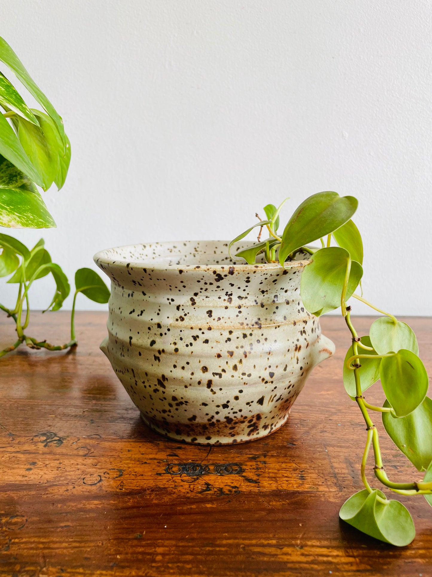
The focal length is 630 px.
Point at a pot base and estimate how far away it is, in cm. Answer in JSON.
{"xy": [213, 439], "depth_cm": 46.1}
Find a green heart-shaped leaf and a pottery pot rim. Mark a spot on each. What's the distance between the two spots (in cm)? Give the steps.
Green heart-shaped leaf: at (45, 149), depth ≈ 44.5 cm
Pottery pot rim: at (182, 267), depth ≈ 41.0 cm
Difference in the image plane ≈ 13.1 cm
Depth difference = 44.5 − 41.0 = 3.5 cm
Straight-line distance = √(difference in the image plane² + depth difference²) = √(13.1² + 3.5²) = 13.6 cm
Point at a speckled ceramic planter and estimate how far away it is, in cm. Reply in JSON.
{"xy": [208, 339], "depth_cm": 42.7}
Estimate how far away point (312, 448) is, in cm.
46.4
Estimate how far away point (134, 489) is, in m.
0.414
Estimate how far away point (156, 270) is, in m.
0.415
